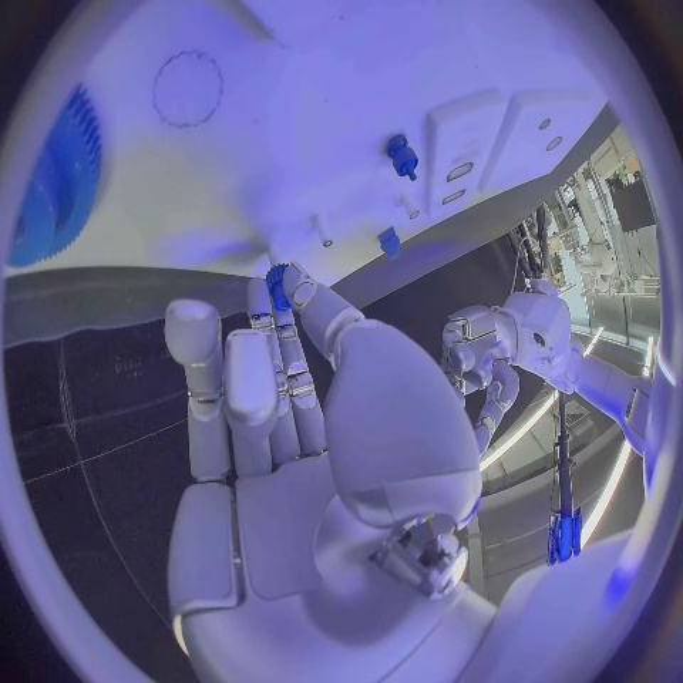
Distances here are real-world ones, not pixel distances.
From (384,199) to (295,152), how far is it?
0.089m

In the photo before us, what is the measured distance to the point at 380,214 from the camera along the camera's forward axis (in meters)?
0.155

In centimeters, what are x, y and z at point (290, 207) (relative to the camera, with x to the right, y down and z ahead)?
(-2.7, -6.7, 10.7)

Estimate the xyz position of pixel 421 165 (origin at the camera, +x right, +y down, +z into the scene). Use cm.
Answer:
(6.2, -10.0, 10.7)

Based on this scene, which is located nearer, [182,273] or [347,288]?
[182,273]

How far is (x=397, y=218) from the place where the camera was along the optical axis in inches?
6.76

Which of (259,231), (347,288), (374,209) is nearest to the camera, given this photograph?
(259,231)

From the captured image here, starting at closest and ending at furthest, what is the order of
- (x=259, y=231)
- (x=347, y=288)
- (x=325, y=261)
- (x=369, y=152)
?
(x=369, y=152) → (x=259, y=231) → (x=325, y=261) → (x=347, y=288)

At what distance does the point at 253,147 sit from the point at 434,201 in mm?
155

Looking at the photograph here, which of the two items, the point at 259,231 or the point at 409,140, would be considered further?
the point at 259,231

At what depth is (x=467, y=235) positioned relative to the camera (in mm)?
309

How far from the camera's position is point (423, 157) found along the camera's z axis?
0.099 metres

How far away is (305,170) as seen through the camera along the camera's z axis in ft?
0.279

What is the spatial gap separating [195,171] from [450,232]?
1.095ft

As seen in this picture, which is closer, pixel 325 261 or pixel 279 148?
pixel 279 148

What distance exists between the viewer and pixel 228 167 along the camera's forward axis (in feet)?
0.207

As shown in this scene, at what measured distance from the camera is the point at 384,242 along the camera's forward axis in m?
0.188

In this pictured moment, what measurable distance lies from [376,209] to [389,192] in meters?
0.020

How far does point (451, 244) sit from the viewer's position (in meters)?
0.330

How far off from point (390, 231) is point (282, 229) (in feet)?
0.385

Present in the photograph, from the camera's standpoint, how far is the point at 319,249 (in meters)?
0.175

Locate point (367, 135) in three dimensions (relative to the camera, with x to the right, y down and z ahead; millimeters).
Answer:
(17, -84, 76)

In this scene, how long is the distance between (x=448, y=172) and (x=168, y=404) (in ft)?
2.544
